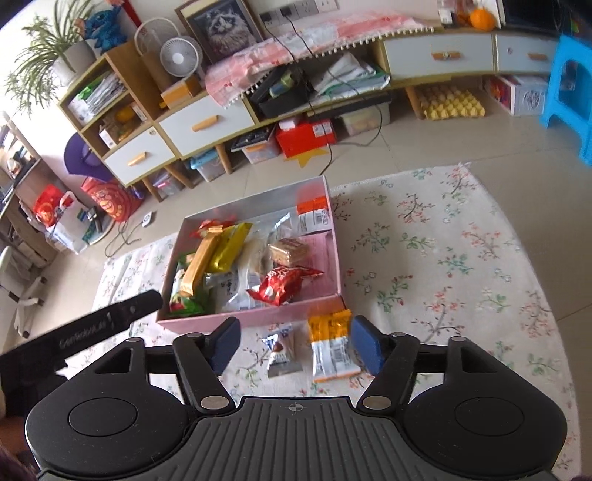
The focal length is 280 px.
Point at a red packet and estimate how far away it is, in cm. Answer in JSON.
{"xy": [284, 283], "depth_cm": 28.5}
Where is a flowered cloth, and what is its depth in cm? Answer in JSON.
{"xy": [443, 266], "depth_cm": 28.9}
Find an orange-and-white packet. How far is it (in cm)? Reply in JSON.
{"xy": [333, 346], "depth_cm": 27.6}
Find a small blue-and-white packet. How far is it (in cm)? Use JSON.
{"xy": [281, 351], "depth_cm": 28.3}
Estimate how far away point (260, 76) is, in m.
0.824
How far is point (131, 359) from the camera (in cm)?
7.0
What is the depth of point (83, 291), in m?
1.223
